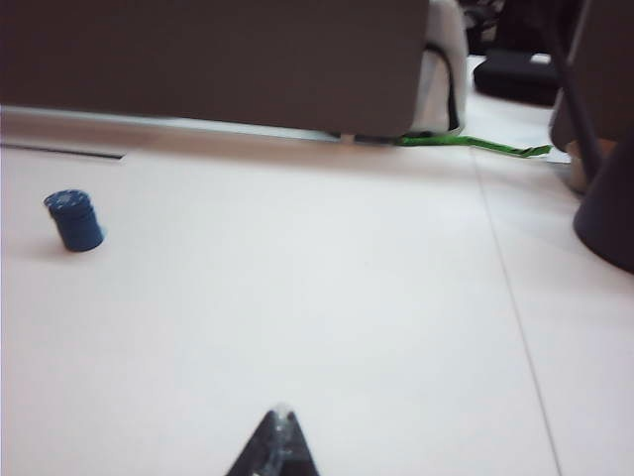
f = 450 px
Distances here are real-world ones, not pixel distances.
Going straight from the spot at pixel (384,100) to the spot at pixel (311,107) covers 11.5 centimetres.
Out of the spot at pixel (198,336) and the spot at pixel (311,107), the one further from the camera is the spot at pixel (311,107).
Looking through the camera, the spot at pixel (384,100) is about 68.6 centimetres away.
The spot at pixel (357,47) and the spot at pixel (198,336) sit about 46.7 centimetres from each other.
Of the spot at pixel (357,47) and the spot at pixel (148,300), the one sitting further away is the spot at pixel (357,47).
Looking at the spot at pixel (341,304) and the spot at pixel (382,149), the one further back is the spot at pixel (382,149).
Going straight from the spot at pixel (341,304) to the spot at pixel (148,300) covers 18.0 centimetres.
